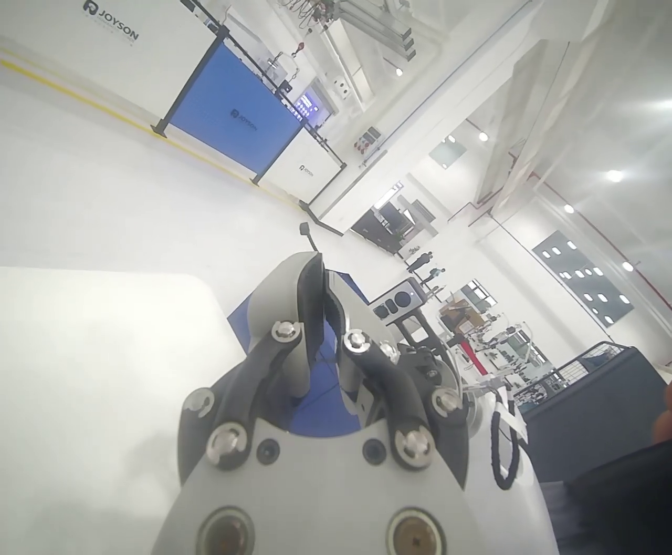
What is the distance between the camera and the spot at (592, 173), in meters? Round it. 4.1 metres.
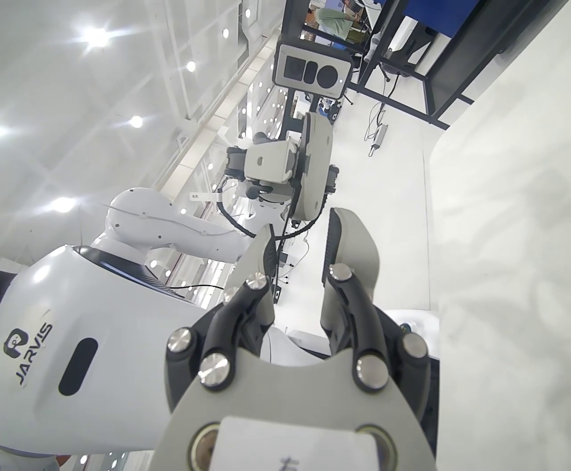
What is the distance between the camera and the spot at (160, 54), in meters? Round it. 3.4 metres.
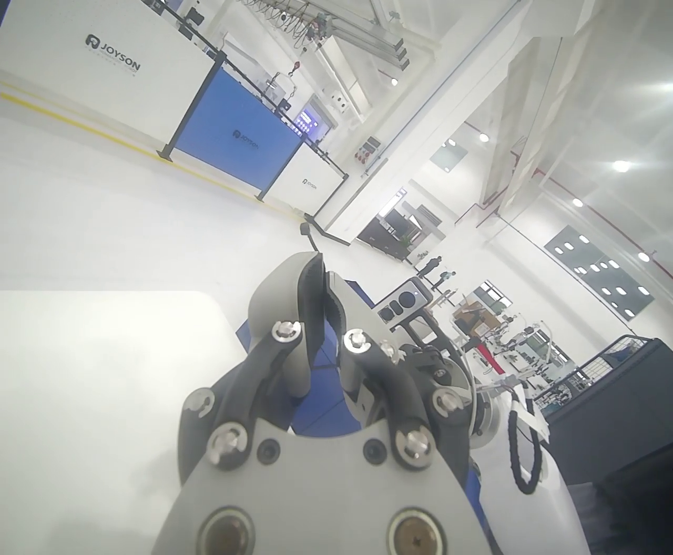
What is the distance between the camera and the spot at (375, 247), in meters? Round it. 6.5 metres.
